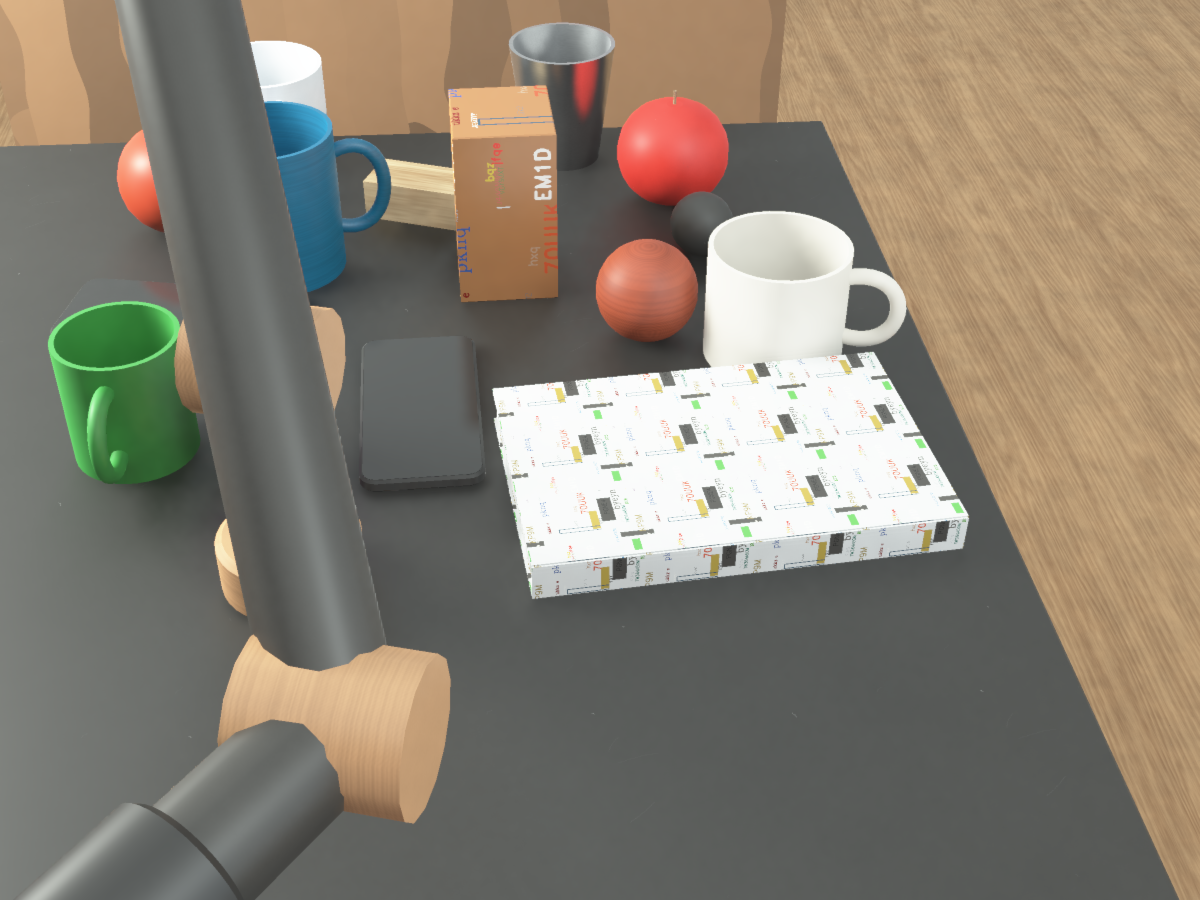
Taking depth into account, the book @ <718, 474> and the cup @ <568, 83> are 42.0cm apart.
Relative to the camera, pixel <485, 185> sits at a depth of 101.0cm.
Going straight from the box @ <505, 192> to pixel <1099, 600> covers 101.0cm.
